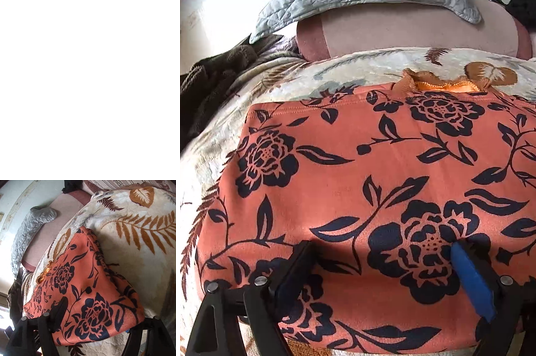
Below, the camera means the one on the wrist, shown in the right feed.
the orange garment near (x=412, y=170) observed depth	123 mm
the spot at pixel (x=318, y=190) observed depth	127 mm
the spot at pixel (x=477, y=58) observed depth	308 mm
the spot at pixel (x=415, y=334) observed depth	67 mm
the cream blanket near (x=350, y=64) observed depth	345 mm
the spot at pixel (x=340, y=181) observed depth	128 mm
